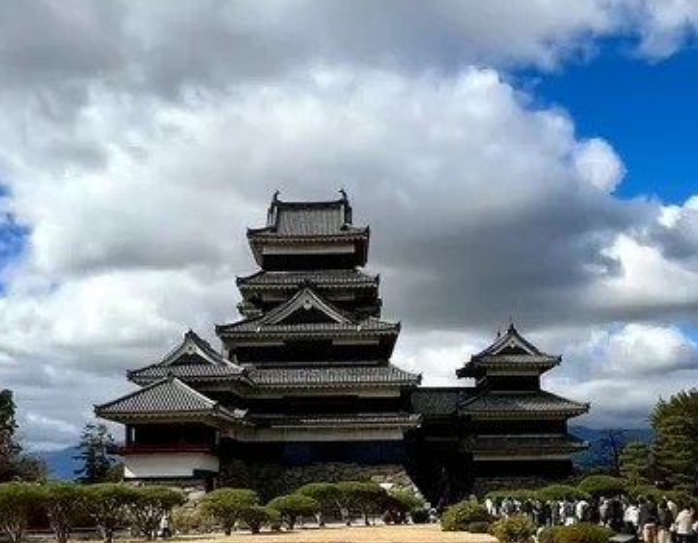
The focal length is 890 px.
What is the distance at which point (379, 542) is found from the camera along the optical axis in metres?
23.3

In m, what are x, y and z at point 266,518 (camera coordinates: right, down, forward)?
(-2.93, 8.82, 30.51)

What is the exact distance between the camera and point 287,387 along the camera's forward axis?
41.0 meters

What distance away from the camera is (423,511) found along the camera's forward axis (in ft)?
118

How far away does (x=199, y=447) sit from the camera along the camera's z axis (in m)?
36.4

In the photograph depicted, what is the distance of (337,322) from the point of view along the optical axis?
141ft

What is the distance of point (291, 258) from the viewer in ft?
155

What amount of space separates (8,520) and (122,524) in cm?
333

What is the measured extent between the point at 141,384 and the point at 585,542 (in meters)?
25.6

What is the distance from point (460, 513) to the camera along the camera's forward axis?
1139 inches

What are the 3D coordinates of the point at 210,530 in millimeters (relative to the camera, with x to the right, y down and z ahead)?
(-4806, 9033, 29787)

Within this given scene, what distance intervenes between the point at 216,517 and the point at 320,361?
1472cm

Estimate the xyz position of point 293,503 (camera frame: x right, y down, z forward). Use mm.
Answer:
(-1996, 8358, 30894)

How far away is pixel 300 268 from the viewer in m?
47.5

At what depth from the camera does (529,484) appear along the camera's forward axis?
40.7 meters
